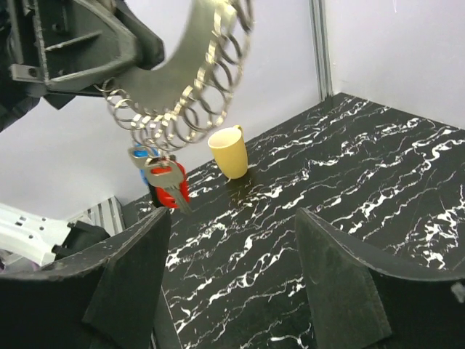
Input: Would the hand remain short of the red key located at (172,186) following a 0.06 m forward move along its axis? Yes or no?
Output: No.
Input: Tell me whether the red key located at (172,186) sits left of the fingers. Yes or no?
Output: Yes.
